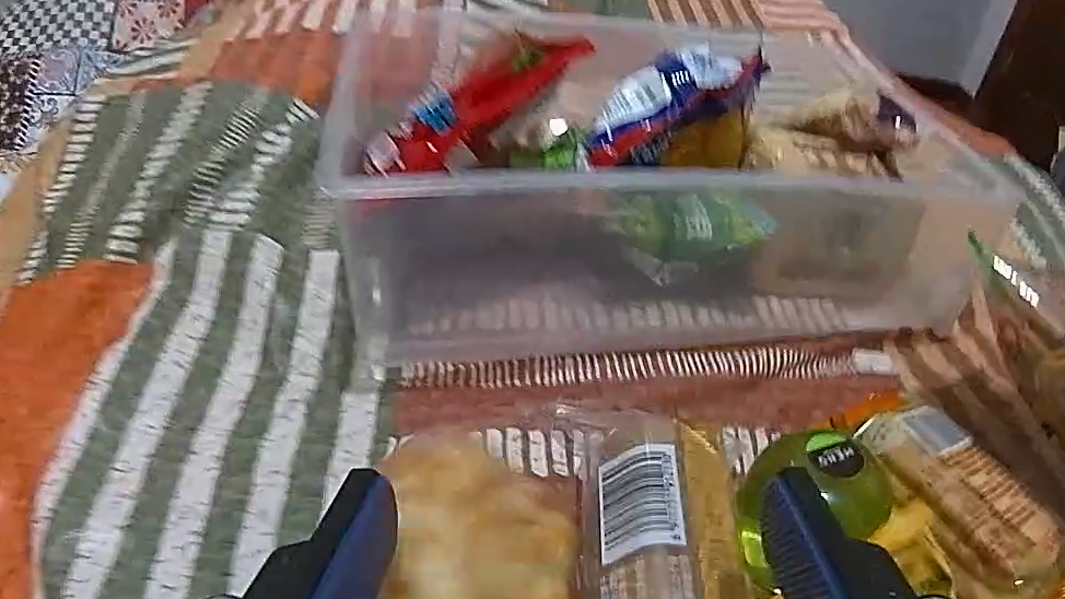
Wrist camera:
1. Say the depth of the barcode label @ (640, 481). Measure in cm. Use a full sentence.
The distance between the lens and the barcode label @ (640, 481) is 16.1 cm.
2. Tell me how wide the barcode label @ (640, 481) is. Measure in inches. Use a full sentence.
The barcode label @ (640, 481) measures 0.8 in across.
